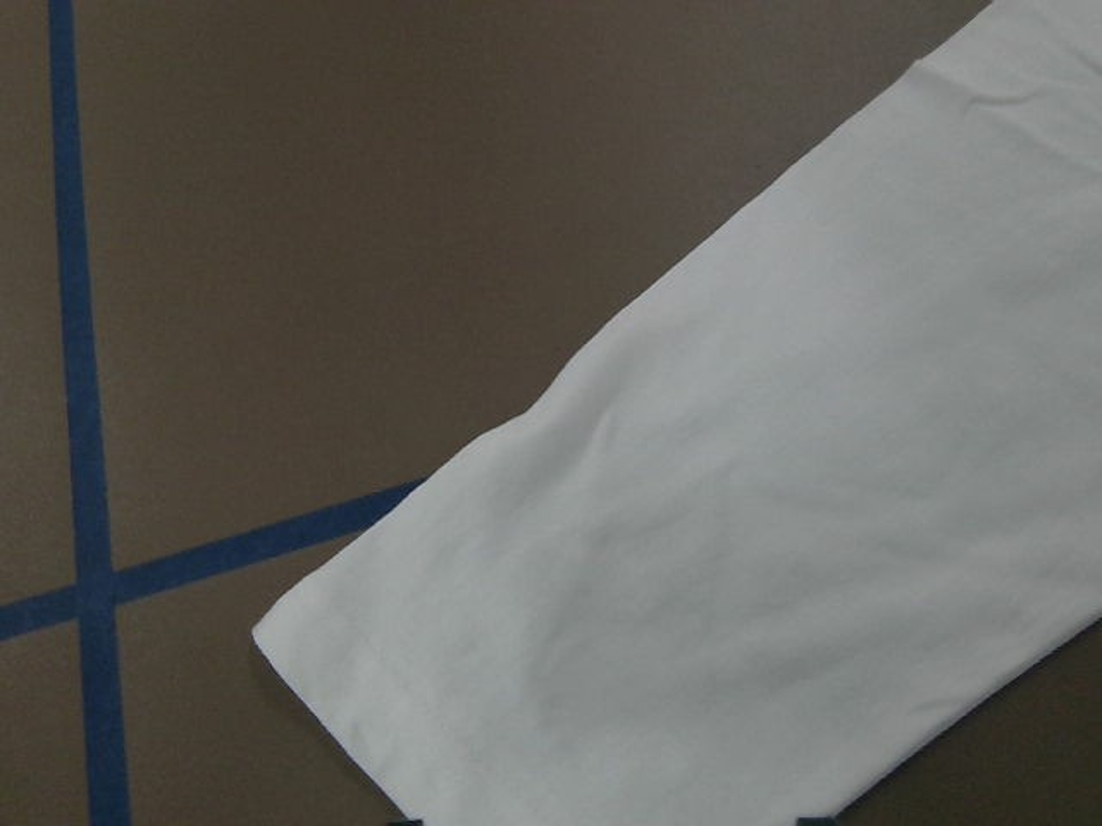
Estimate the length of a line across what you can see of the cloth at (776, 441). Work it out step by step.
True size ≈ 14.7 cm
Opposite edges: (649, 289), (989, 694)
Size in pixels = √((989 − 649)² + (694 − 289)²) = 529 px
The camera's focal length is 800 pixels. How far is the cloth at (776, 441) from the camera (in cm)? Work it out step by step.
Distance = focal length × true size ÷ size in pixels = 800 × 14.7 ÷ 529 = 22.2 cm
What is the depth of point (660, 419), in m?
0.237
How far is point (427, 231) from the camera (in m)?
0.270
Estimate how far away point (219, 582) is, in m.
0.220
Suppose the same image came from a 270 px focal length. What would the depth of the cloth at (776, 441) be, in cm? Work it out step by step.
Distance = focal length × true size ÷ size in pixels = 270 × 14.7 ÷ 529 = 7.5 cm
